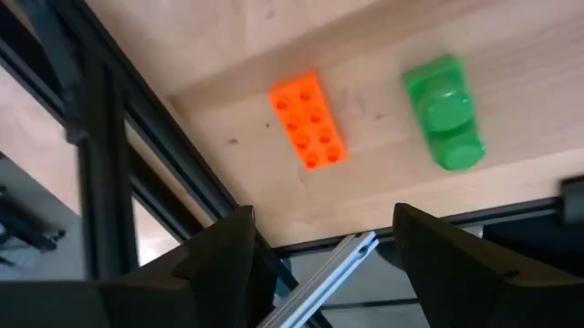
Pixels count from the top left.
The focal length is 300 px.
(1) Can you estimate how long the orange brick at (308,120) is?
Solution: That's around 67 mm.
(2) Along its longest axis, how long is the green brick at (445,113)?
Solution: 69 mm.
(3) If you stretched a string from the black table frame rails at (109,164) straight to the green brick at (445,113), how long would it be?
Solution: 198 mm or so.
